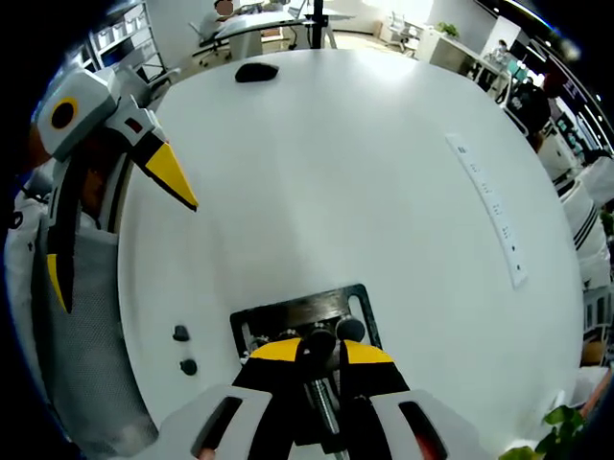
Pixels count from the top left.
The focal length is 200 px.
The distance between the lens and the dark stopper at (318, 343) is 12.5 cm.
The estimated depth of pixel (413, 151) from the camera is 26.4 cm.
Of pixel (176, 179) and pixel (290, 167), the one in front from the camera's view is pixel (176, 179).
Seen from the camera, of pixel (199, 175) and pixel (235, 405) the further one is pixel (199, 175).
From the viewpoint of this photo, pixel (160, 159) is 10.8 cm away.
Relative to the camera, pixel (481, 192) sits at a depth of 25.4 cm.
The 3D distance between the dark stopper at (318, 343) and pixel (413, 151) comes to 29.1 cm.
